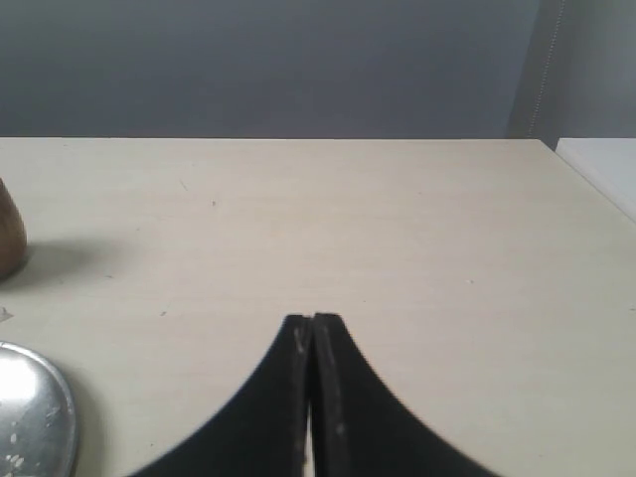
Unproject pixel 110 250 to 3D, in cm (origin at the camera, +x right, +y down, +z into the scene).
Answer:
(-18.8, 3.0, 45.1)

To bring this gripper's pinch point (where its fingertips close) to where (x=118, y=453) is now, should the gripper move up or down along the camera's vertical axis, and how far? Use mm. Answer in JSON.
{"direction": "down", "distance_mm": 104}

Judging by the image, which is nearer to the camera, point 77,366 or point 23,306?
point 77,366

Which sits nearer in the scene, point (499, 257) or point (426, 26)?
point (499, 257)

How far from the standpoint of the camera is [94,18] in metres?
0.780

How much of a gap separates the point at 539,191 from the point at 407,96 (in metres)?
0.415

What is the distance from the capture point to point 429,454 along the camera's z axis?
0.211 feet

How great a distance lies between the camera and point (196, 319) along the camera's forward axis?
37.9cm

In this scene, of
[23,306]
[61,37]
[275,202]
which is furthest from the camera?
[61,37]

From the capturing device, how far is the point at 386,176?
0.589 m

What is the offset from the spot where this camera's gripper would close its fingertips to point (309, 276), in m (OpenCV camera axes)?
(-0.006, 0.019, 0.306)

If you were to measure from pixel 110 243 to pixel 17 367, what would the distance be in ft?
0.505

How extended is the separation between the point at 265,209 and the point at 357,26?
0.466 m

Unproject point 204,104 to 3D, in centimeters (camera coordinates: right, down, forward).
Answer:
(-20.0, -20.2, 87.5)

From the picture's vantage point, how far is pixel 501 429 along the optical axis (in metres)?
0.306

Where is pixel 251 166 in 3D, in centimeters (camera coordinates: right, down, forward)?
(-8.0, -6.4, 60.4)

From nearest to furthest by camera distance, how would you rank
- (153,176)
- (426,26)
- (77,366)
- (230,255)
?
(77,366), (230,255), (153,176), (426,26)

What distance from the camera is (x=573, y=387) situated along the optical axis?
1.098 feet

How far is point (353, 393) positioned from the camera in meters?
0.081

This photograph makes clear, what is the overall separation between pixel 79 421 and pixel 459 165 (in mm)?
491

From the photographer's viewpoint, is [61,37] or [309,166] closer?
[309,166]

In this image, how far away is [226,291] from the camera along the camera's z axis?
40.7 cm

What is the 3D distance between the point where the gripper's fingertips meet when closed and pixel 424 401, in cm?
23.1

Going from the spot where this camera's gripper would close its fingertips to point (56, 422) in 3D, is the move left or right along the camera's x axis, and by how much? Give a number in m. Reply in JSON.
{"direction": "left", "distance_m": 0.154}

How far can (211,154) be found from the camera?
2.061 ft

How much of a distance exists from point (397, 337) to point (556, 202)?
0.292 metres

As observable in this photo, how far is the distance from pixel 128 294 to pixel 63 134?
1.960ft
